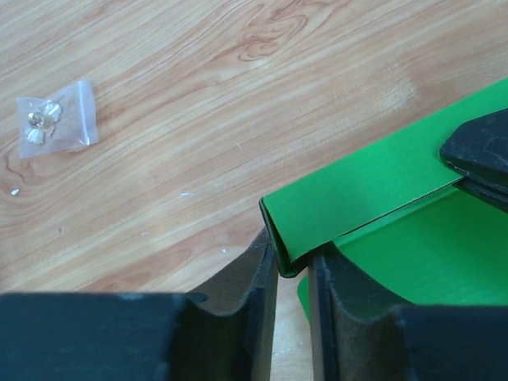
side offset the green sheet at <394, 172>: 3.1 cm to the right
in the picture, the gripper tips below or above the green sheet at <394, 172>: below
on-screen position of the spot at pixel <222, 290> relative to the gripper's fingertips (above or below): below
